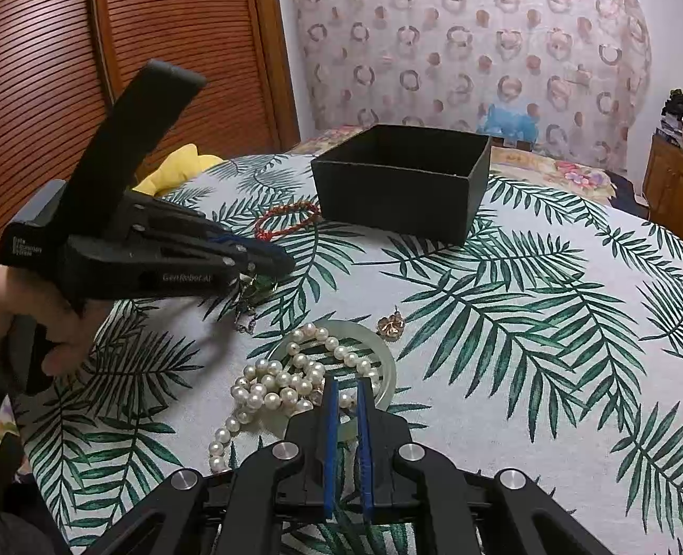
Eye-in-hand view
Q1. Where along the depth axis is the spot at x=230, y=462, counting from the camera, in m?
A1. about 0.130 m

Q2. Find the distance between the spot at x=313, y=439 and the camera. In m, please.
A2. about 0.082 m

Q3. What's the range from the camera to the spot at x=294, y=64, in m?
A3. about 2.034 m

